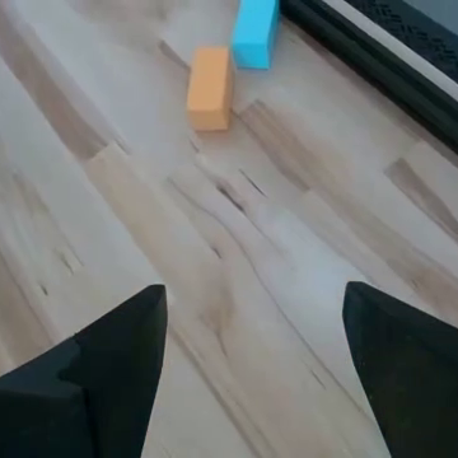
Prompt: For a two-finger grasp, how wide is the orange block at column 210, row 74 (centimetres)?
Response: 3

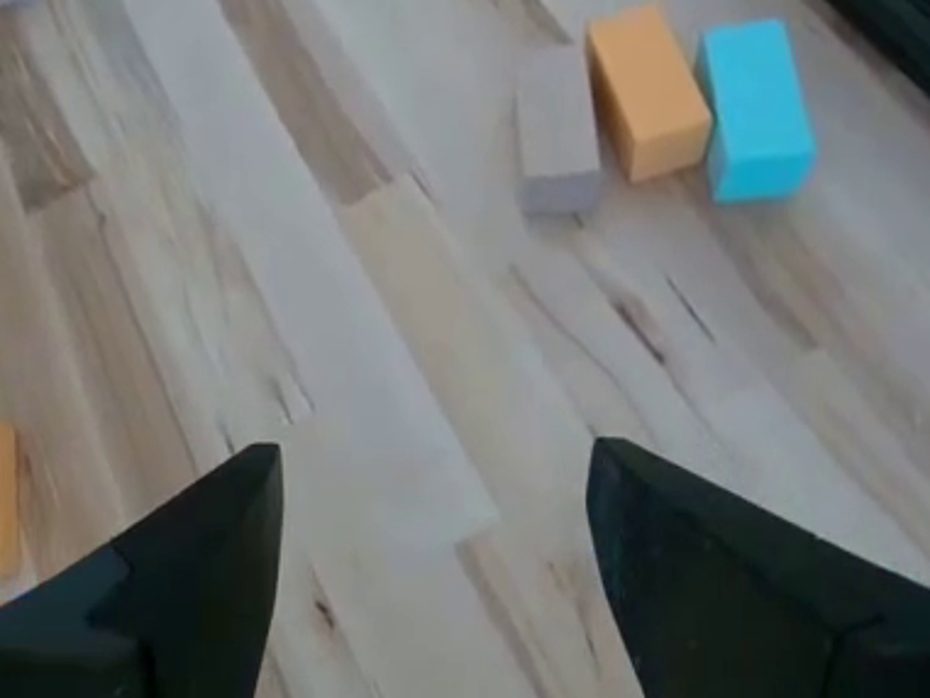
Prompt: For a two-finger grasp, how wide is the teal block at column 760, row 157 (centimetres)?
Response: 3

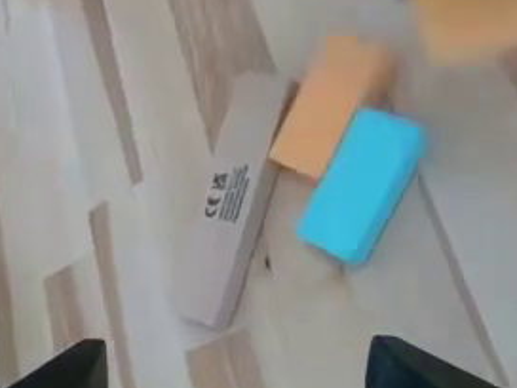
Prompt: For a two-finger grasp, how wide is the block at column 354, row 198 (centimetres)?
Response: 3

